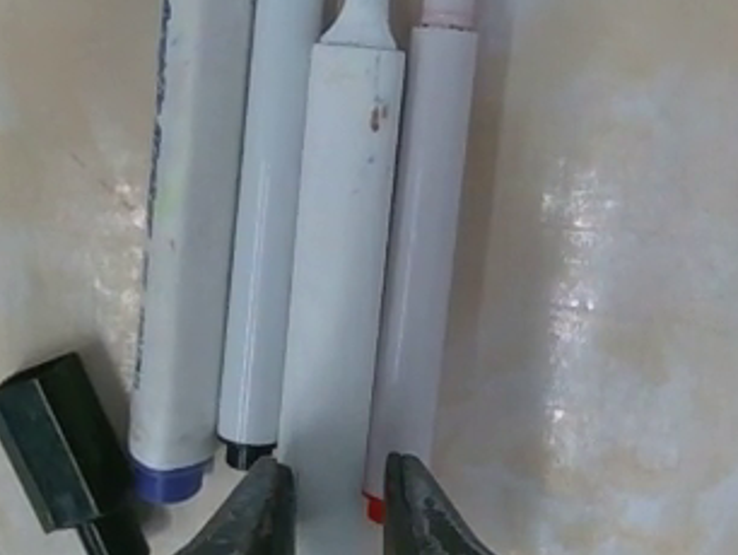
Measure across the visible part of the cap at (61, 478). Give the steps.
Physical size ~ 1.5 cm
Opposite edges: (26, 496), (122, 449)
Size in the image = sqrt((122 - 26)**2 + (496 - 449)**2) = 107 px
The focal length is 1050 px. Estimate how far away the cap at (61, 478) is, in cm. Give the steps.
Depth = focal length * physical size / size in the image = 1050 * 1.5 / 107 = 14.7 cm
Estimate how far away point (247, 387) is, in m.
0.150
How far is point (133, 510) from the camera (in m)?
0.159
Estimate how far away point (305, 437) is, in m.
0.150
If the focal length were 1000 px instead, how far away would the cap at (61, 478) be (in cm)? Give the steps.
Depth = focal length * physical size / size in the image = 1000 * 1.5 / 107 = 14.0 cm
